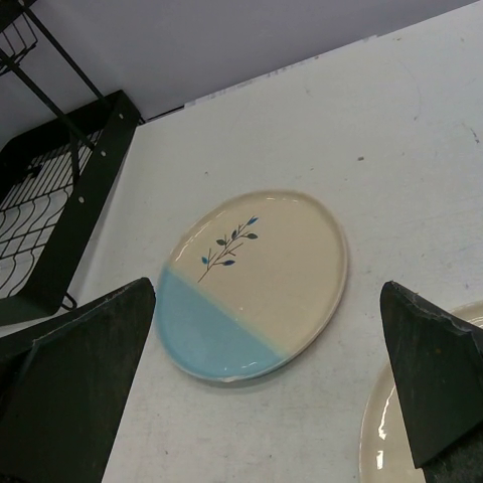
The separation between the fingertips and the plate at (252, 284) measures 9.2 inches.
